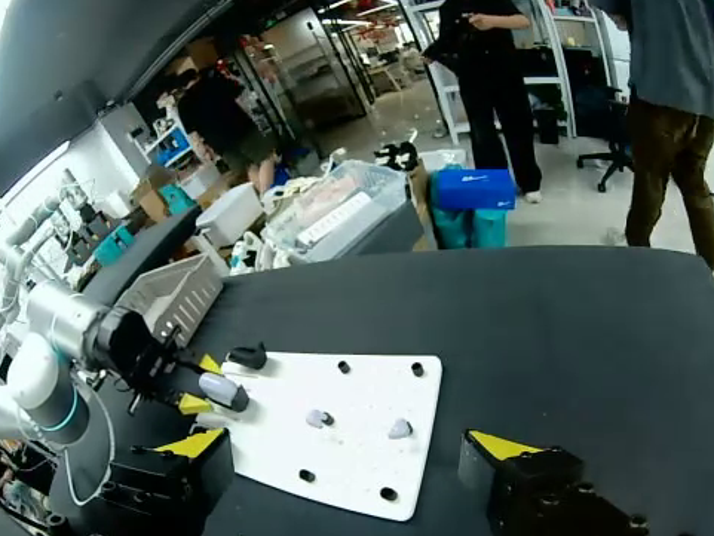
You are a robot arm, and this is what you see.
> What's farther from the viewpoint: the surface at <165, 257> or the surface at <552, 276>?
The surface at <165, 257>
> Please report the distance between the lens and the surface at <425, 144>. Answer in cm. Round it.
304 centimetres
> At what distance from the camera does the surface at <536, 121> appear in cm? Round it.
221 centimetres
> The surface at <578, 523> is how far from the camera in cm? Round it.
3 centimetres
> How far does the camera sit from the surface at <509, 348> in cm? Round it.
27 centimetres
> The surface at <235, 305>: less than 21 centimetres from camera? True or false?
False
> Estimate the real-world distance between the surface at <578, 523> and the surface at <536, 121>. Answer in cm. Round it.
300 centimetres
